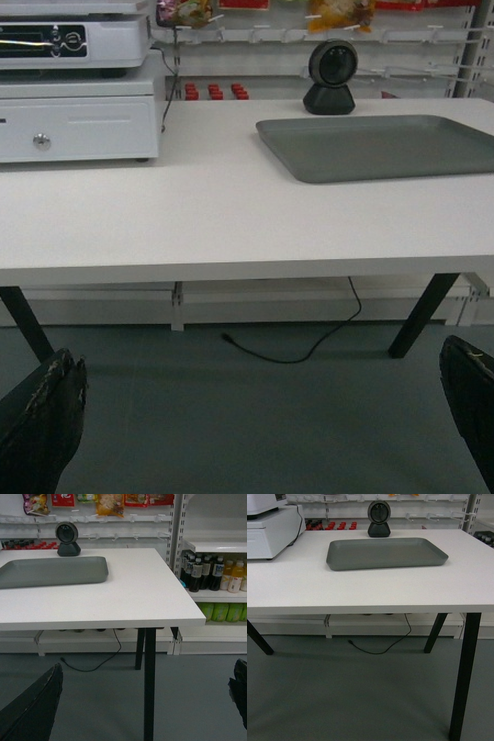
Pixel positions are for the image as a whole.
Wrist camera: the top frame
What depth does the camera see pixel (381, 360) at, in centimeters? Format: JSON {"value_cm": 136}
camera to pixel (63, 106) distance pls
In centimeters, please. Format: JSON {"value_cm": 55}
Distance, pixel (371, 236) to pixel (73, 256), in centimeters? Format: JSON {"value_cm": 29}
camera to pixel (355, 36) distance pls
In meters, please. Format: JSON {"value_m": 1.39}
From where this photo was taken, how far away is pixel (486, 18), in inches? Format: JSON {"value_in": 56}
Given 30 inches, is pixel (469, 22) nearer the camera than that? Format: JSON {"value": false}
